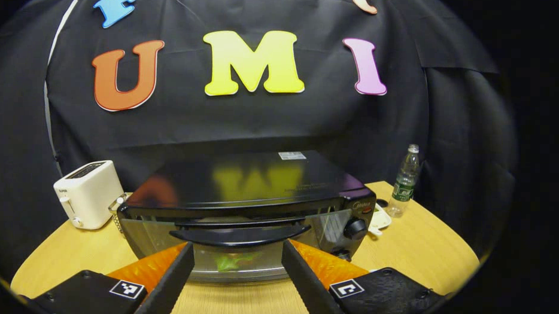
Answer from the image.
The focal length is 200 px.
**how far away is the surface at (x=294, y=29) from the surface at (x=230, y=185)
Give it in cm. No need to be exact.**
66

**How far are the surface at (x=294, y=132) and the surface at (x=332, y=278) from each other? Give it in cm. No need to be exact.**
56

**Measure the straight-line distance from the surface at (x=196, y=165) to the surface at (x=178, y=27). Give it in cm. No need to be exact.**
57

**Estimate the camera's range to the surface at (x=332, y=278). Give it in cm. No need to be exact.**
8

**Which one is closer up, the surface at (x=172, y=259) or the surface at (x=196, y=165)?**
surface at (x=172, y=259)

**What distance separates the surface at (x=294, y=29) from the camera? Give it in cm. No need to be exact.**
54

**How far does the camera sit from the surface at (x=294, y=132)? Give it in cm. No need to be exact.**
61

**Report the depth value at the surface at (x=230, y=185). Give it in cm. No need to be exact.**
22

